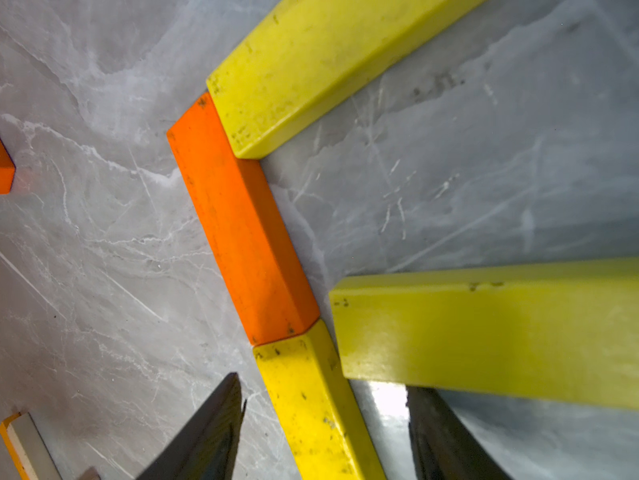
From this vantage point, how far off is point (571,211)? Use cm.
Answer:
about 6.9 centimetres
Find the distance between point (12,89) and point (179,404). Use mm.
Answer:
about 233 millimetres
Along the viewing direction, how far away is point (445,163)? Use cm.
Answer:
about 8.0 centimetres
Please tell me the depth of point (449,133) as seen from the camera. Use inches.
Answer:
about 3.1 inches
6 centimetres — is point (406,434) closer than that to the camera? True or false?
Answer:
false
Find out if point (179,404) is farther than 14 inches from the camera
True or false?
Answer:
false
